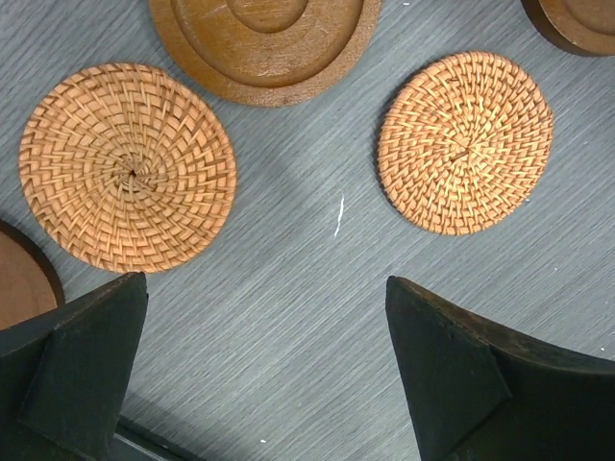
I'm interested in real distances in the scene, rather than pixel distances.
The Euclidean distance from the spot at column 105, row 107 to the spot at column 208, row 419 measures 8 in.
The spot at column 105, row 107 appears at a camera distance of 8 in.
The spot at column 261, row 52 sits 8 in from the camera.
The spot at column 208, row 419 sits 10 in from the camera.
